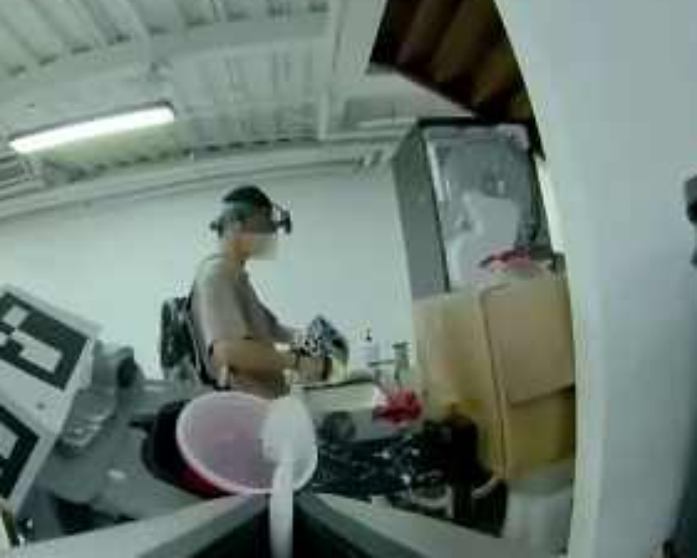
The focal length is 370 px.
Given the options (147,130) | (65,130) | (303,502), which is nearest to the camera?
(303,502)

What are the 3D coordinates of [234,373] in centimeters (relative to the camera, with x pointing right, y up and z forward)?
(-36.0, -29.9, 112.8)

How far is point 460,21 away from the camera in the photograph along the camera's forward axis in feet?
5.815

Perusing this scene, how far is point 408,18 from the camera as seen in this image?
1.914 metres

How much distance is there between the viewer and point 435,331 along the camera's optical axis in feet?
3.649

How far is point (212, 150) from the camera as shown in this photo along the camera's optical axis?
316.2 cm

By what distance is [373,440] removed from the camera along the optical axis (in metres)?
0.833

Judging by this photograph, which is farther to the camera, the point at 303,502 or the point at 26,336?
the point at 26,336

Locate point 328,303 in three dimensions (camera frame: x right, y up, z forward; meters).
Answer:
(-0.167, -0.211, 3.199)

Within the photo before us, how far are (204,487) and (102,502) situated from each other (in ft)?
0.158

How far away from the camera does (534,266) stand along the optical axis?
1.250 meters

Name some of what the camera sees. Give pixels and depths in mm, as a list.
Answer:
- handle [281,517]: 90 mm
- cup [226,442]: 195 mm

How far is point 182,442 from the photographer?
0.162 meters

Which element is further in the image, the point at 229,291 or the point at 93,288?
the point at 93,288

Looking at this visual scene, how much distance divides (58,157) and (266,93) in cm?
196.0

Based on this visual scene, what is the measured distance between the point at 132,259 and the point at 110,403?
10.957ft

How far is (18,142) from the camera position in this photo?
6.001 feet

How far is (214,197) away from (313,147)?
972 millimetres
